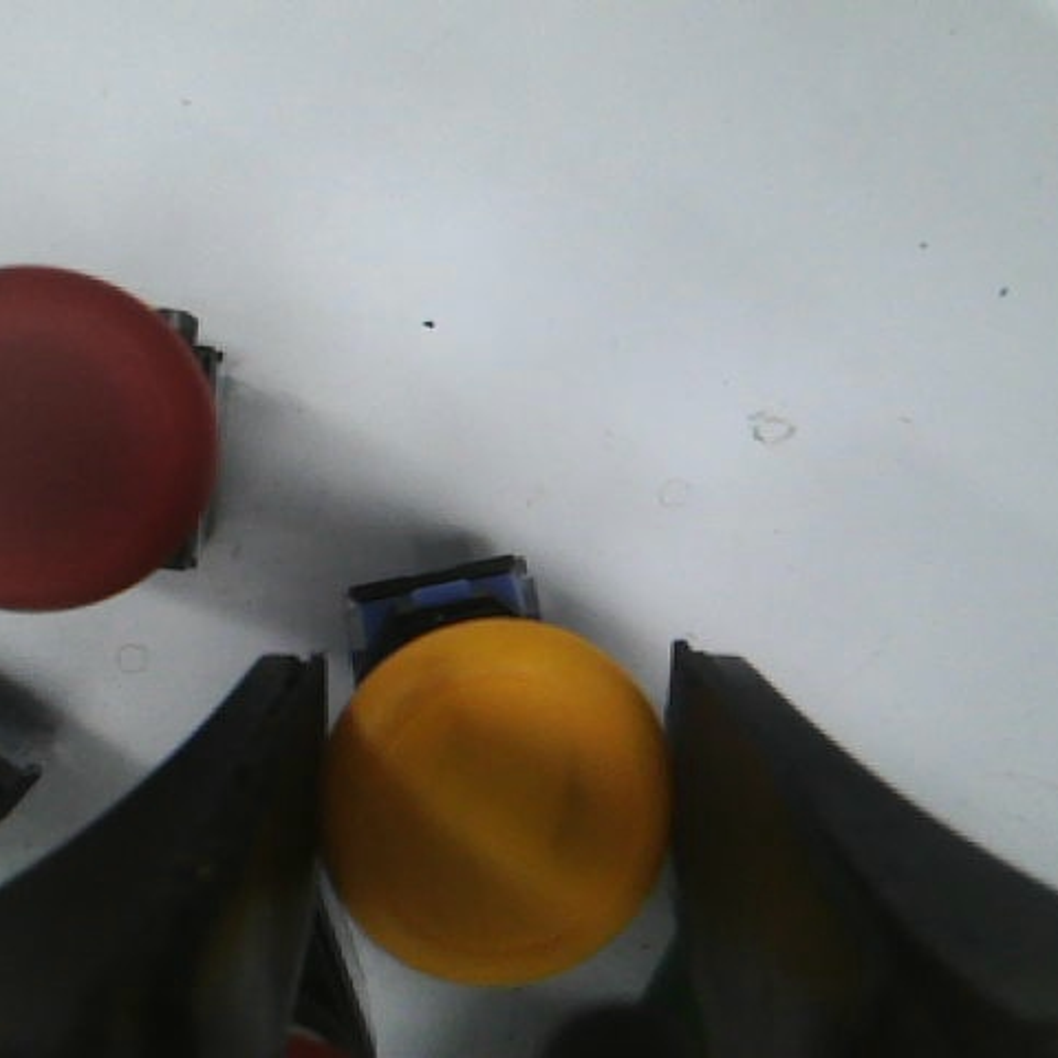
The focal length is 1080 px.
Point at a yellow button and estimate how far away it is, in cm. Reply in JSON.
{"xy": [499, 754], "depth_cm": 11.4}
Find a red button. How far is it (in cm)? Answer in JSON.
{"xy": [34, 419], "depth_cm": 11.6}
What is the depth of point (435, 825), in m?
0.113
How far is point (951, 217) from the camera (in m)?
0.215
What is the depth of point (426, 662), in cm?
11.7
